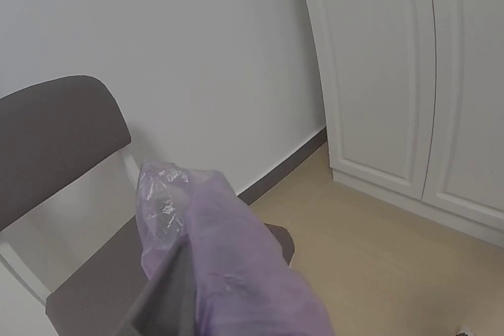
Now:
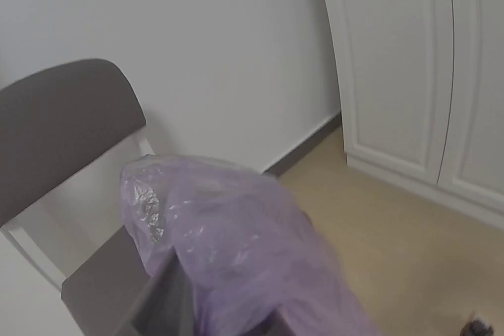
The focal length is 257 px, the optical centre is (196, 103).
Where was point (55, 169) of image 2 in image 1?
[40, 185]
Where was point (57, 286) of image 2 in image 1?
[42, 300]
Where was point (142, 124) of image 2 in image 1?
[127, 141]
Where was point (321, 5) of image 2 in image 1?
[306, 23]
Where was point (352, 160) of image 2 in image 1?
[337, 175]
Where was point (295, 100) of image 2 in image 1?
[281, 116]
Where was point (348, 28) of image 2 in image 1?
[331, 46]
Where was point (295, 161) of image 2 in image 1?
[281, 177]
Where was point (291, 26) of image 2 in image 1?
[277, 43]
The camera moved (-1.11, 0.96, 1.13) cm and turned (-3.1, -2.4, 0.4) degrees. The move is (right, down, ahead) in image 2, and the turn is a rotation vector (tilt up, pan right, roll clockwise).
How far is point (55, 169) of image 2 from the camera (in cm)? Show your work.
Same point in image 1: (40, 185)
Lens distortion: too large to triangulate
Depth ≈ 43.3 cm
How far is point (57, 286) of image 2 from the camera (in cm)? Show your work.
Same point in image 1: (42, 300)
Lens distortion: too large to triangulate
Depth ≈ 42.6 cm
